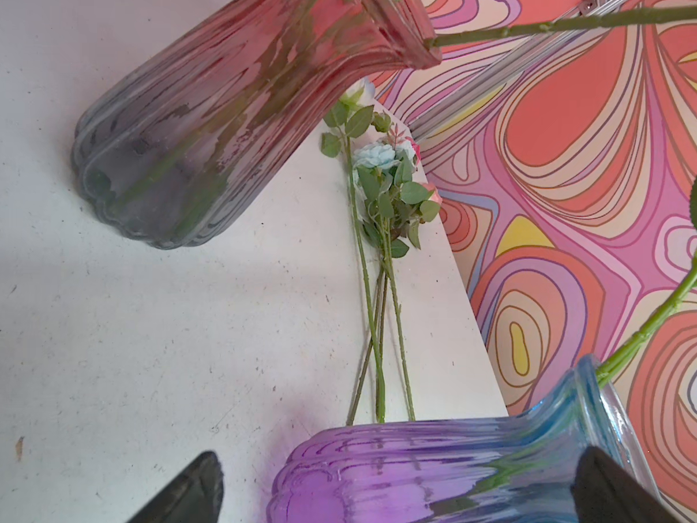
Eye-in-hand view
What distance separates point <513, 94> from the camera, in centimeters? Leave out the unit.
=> 78.9
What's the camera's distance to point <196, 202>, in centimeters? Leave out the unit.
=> 24.6
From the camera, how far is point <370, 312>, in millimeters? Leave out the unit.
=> 446
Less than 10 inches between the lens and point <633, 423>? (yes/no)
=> no
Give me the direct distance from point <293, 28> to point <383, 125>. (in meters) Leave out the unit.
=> 0.432
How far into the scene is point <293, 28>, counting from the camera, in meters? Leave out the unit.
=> 0.187
